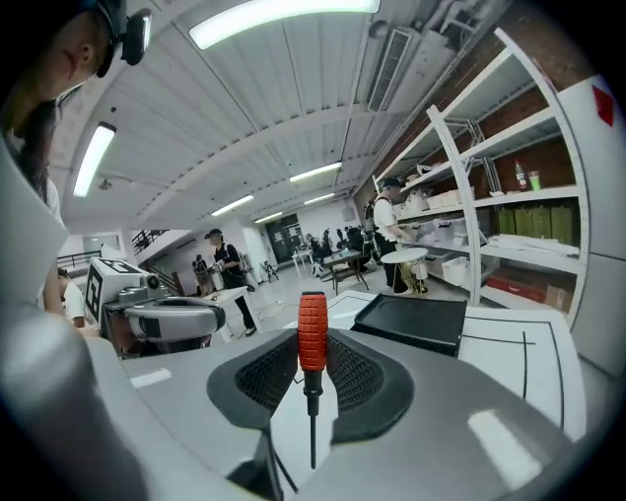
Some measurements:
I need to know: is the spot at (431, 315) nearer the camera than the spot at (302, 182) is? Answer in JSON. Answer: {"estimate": true}
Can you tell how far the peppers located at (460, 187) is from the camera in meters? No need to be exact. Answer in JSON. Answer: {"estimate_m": null}
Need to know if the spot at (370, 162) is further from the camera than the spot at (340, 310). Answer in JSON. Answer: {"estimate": true}
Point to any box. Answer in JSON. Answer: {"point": [412, 322]}
